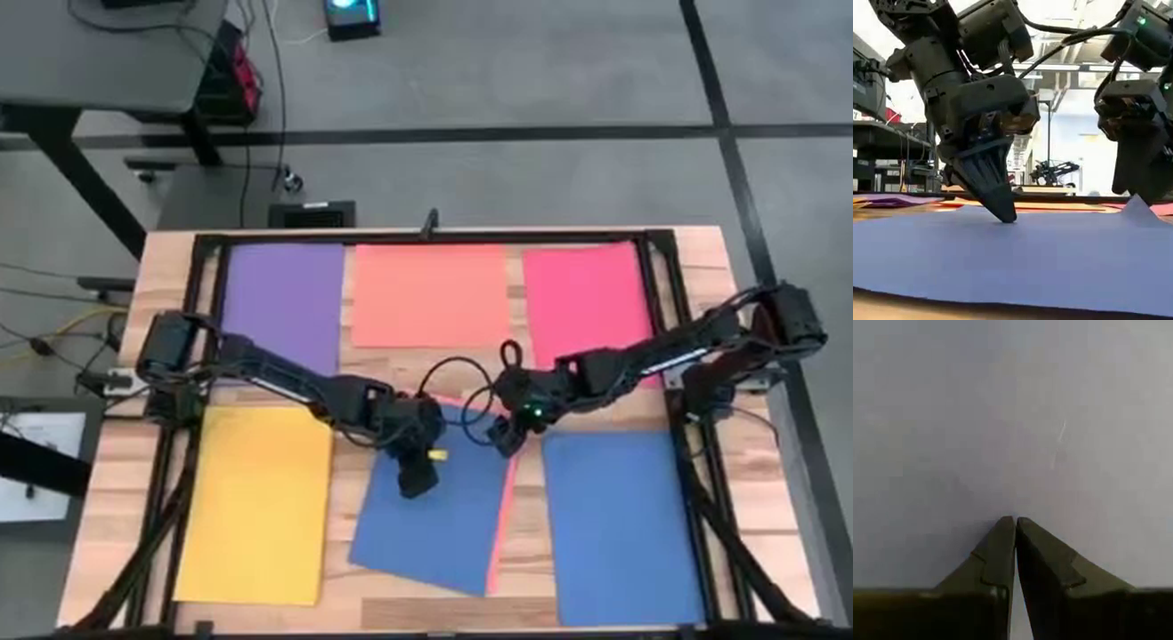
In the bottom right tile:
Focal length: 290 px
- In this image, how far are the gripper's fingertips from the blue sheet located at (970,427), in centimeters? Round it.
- 4 centimeters
